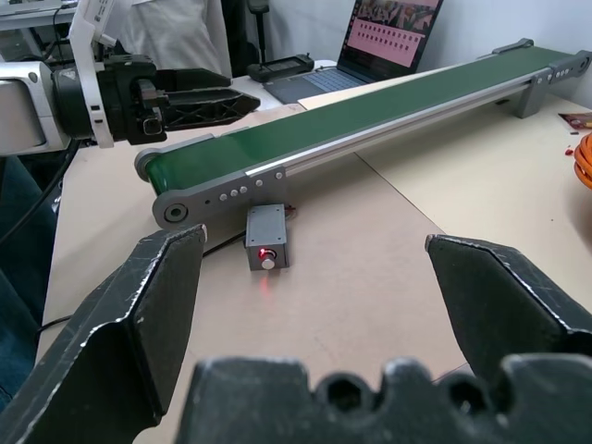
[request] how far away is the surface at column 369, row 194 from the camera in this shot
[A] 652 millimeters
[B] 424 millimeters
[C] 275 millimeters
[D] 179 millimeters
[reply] B
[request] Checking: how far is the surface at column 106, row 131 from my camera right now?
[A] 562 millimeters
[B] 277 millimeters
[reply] B
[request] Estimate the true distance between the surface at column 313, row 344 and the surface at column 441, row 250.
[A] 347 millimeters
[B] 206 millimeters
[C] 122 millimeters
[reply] B
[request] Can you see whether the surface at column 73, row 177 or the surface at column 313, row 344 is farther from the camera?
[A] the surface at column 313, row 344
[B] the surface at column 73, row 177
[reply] B
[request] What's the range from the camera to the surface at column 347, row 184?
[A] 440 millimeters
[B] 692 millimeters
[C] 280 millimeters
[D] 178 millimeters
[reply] A
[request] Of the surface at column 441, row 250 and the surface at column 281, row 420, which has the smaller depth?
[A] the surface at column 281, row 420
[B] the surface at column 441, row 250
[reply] A
